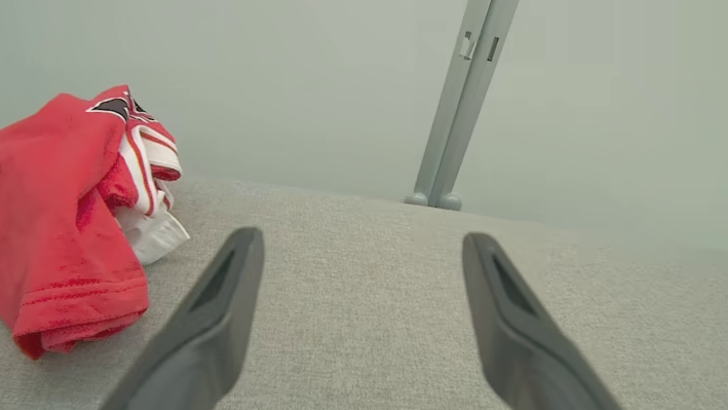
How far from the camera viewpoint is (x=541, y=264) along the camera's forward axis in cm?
41.1

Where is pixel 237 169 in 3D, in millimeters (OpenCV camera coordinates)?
(-167, -47, 661)

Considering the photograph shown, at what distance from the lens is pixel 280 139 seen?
65.6 cm

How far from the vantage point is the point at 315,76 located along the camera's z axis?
624 millimetres

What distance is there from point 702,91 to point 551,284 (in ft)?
1.83

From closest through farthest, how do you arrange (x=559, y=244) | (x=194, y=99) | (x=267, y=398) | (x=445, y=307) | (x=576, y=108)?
(x=267, y=398) < (x=445, y=307) < (x=559, y=244) < (x=194, y=99) < (x=576, y=108)

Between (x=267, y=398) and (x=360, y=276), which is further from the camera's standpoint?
(x=360, y=276)

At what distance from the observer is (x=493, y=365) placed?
90mm

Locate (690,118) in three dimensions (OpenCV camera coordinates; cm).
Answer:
(49.9, -13.2, 77.5)

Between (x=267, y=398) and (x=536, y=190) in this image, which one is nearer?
(x=267, y=398)

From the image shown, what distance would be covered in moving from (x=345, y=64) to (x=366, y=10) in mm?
67

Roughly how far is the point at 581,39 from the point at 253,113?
1.481ft

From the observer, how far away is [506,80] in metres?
0.70

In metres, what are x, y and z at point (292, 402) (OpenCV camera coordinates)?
(-0.035, 0.098, 0.243)

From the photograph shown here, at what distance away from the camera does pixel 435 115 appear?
0.70 m

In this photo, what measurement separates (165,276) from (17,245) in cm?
8.8

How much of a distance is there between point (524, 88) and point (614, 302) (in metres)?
0.41

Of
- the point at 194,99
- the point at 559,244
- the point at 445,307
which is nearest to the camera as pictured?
the point at 445,307

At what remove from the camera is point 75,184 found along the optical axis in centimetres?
21.5

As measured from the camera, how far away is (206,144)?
627mm

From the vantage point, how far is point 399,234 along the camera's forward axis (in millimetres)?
405

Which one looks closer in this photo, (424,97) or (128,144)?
(128,144)

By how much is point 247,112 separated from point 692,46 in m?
0.62
